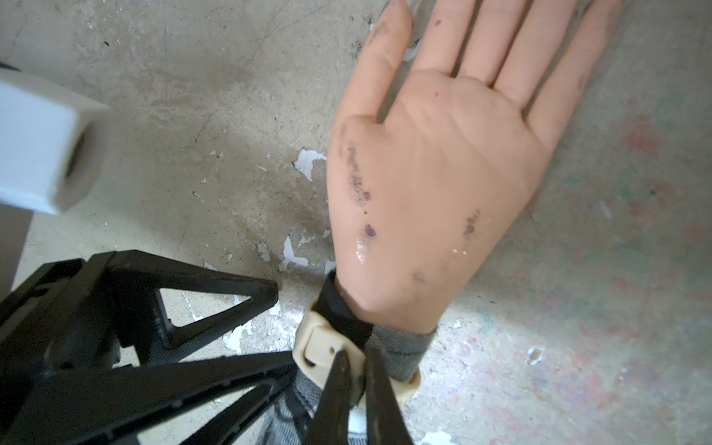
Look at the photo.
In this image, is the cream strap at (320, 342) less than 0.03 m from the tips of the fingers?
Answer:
Yep.
